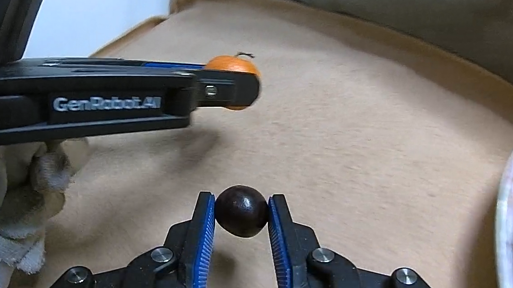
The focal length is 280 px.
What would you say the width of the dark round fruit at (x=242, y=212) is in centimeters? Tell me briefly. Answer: Around 2.3 centimeters, I'd say.
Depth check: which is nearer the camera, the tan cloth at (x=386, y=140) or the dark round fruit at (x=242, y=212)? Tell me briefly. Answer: Closer: the dark round fruit
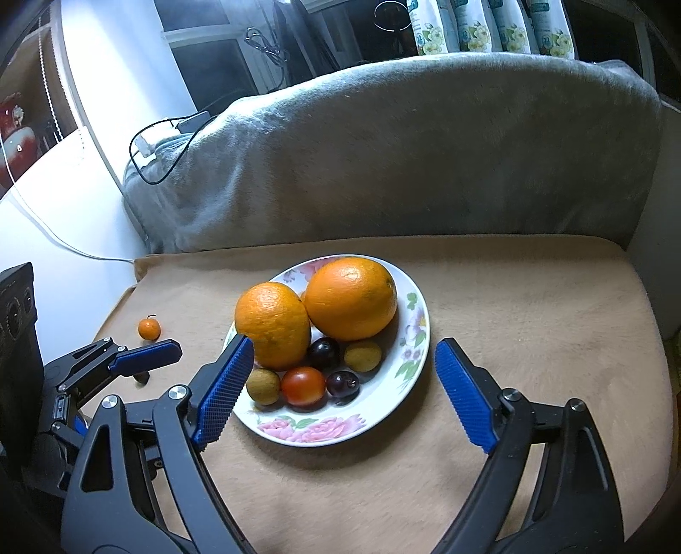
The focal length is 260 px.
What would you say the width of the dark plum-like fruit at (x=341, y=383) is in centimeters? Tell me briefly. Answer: Around 2.3 centimeters, I'd say.
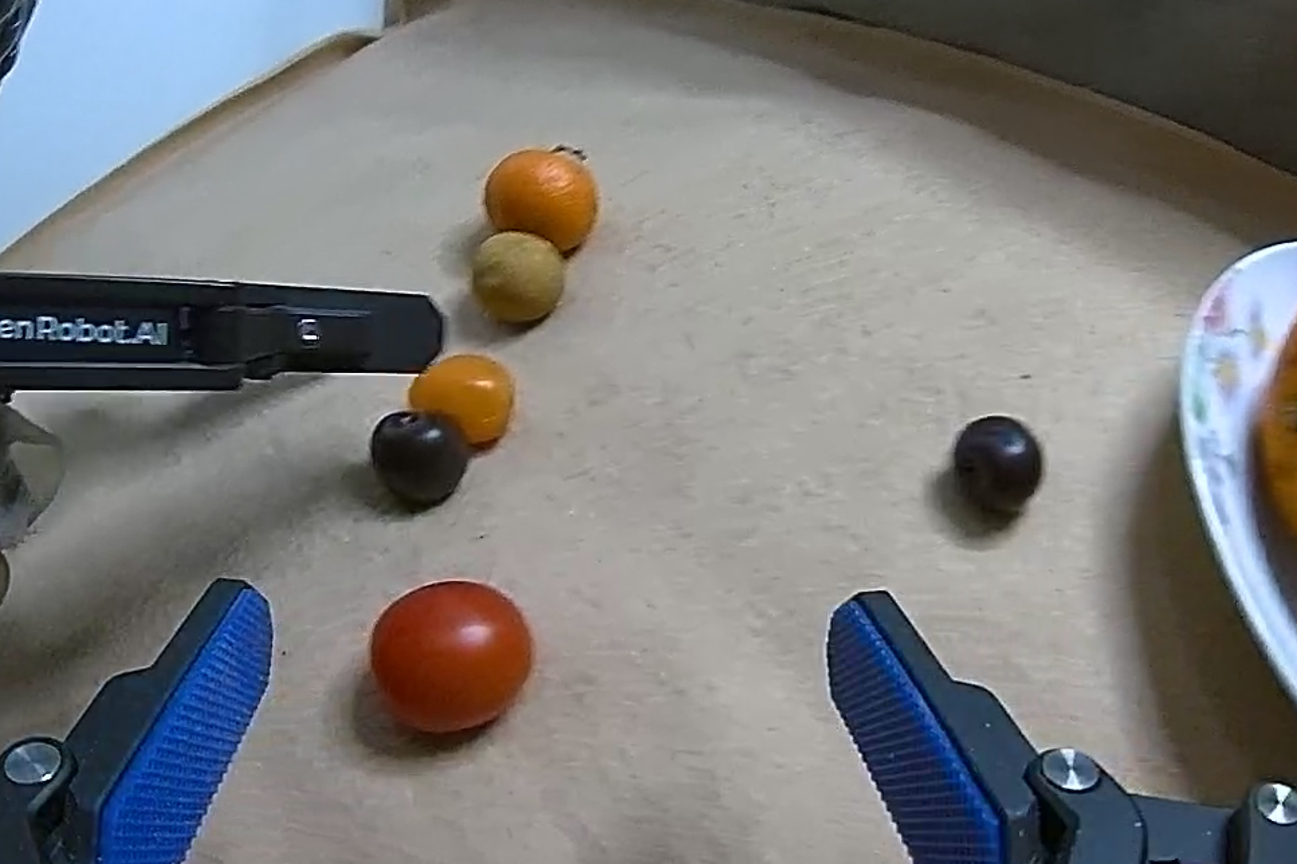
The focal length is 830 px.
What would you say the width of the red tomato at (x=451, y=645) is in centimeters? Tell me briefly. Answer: Around 3.2 centimeters, I'd say.
